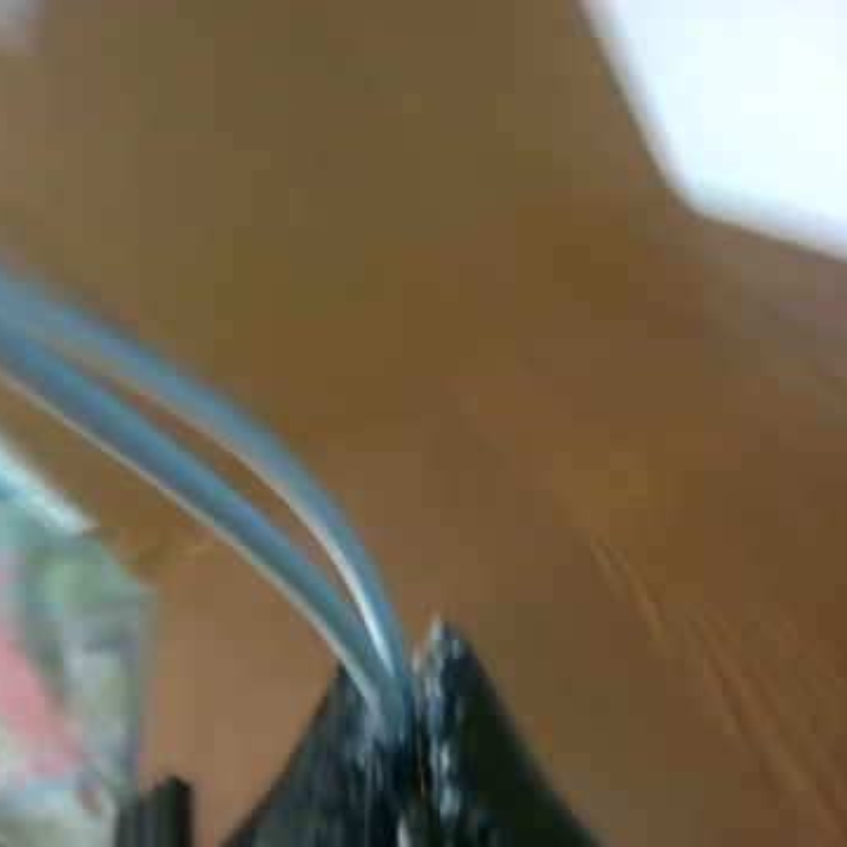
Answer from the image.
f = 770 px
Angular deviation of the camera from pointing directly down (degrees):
59 degrees
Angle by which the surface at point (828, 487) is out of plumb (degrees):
90 degrees
